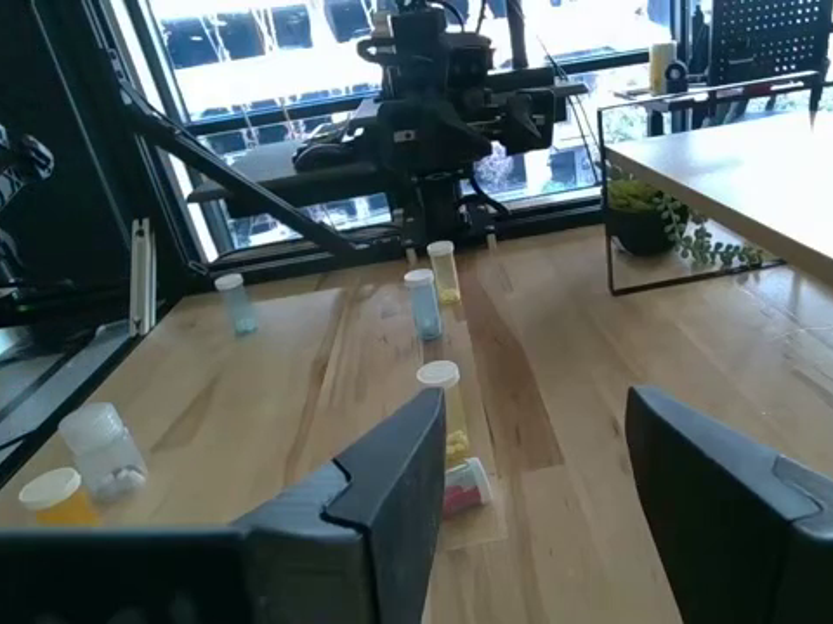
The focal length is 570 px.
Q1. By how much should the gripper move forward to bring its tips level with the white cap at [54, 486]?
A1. 154mm

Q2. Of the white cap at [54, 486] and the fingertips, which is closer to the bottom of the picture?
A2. the white cap at [54, 486]

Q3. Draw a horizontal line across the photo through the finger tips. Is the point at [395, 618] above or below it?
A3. below

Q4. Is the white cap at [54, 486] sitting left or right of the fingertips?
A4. left

